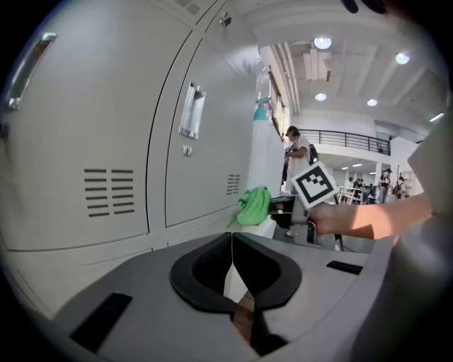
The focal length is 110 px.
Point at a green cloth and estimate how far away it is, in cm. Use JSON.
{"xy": [253, 203], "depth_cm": 24.2}
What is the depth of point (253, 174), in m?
0.425
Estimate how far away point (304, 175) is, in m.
0.177
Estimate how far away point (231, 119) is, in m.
0.279
